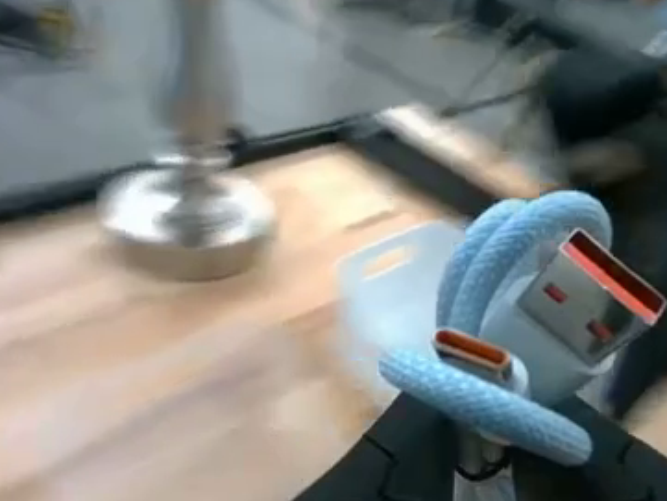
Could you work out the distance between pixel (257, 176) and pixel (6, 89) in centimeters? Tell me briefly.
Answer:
234.8 cm
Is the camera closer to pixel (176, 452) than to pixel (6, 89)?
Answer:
yes
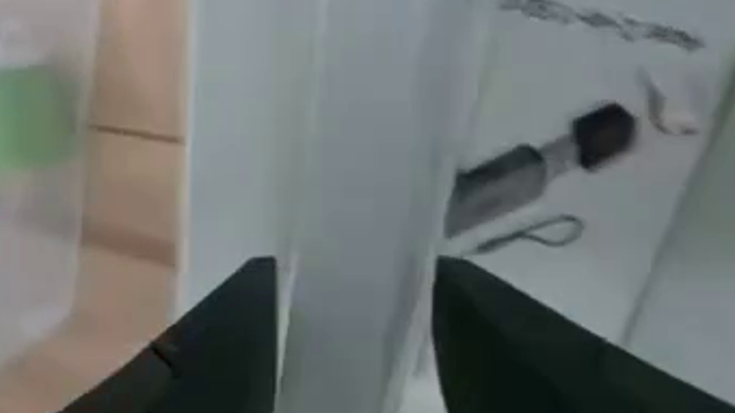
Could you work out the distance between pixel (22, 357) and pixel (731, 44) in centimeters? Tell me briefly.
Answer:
26.9 cm
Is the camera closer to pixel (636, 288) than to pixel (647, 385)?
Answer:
no
